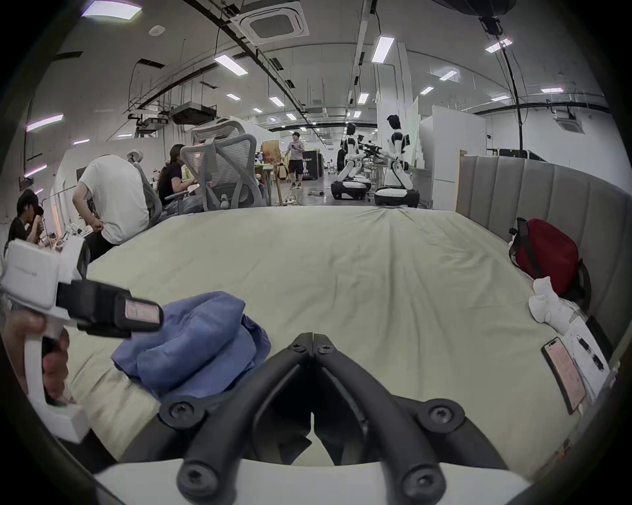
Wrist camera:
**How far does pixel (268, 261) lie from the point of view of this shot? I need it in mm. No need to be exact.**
It's roughly 458 millimetres from the lens.

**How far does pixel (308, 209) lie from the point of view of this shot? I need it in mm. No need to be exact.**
It's roughly 937 millimetres from the lens.

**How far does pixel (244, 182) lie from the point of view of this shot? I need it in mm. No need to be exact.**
It's roughly 1137 millimetres from the lens.

